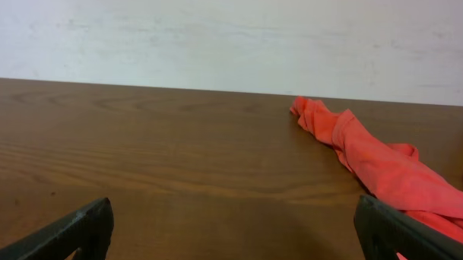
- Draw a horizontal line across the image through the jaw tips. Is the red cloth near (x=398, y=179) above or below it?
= above
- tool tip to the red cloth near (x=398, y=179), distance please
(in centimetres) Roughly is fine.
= 29
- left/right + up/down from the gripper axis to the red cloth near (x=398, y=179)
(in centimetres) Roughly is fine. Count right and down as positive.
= [20, 11]
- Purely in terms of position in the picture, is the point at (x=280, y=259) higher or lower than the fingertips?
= lower
